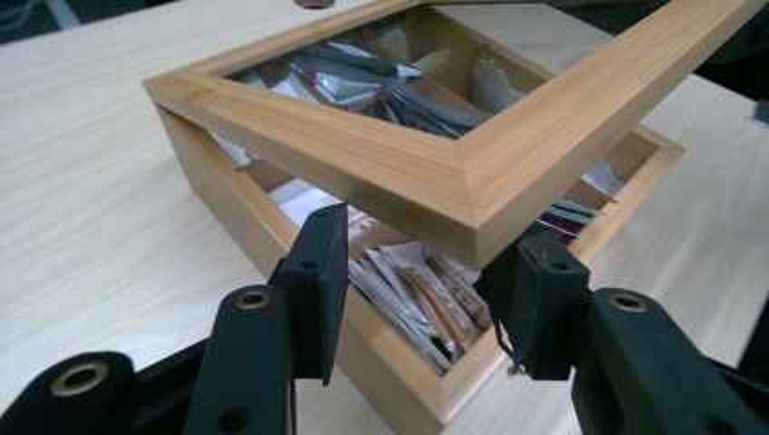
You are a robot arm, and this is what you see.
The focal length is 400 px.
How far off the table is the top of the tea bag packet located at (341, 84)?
about 7.8 centimeters
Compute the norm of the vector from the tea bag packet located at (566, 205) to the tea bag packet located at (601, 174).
about 7.7 centimeters
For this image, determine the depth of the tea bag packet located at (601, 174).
about 25.5 centimeters
